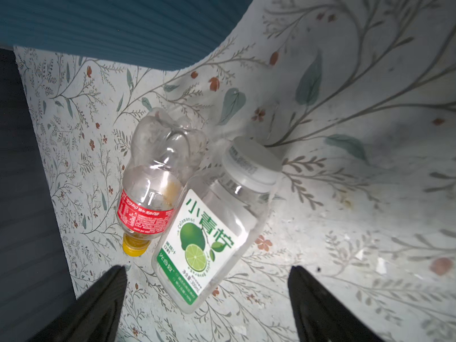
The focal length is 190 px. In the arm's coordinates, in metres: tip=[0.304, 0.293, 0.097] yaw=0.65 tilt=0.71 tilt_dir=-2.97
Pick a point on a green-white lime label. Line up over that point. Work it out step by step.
Green-white lime label: pixel (210, 225)
Spot straight below the gripper: (246, 236)
Gap right in the picture ~ -0.026 m
Gap up in the picture ~ 0.002 m
Picture right, in the arm's axes = (cos(yaw), sin(yaw)) = (cos(0.65), sin(0.65)) = (0.796, 0.605)
Picture up, in the arm's axes = (-sin(yaw), cos(yaw)) = (-0.605, 0.796)
Move = gap right * picture right + gap up * picture up = -0.026 * (0.796, 0.605) + 0.002 * (-0.605, 0.796) = (-0.022, -0.014) m
New position = tip + move = (0.304, 0.293) + (-0.022, -0.014) = (0.282, 0.279) m
Length of the move = sqrt((-0.022)**2 + (-0.014)**2) = 0.026 m
Lined up to begin with (within 0.02 m)? 0.026 >= 0.02, so no
